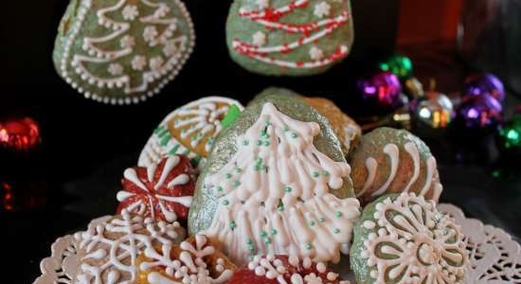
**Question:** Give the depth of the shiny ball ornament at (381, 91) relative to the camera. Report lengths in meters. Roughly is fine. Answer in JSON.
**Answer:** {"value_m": 0.75}

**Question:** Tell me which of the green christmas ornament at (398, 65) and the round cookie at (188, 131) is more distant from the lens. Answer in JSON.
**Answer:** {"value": "green christmas ornament"}

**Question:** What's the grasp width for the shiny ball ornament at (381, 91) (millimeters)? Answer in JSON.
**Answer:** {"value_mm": 32}

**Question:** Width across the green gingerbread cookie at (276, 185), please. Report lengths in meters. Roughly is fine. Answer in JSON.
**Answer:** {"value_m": 0.08}

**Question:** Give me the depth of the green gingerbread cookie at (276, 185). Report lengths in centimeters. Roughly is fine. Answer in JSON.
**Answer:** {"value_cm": 55}

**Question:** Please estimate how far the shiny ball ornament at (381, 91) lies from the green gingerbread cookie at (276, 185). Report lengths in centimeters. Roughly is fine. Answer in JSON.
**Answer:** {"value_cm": 22}

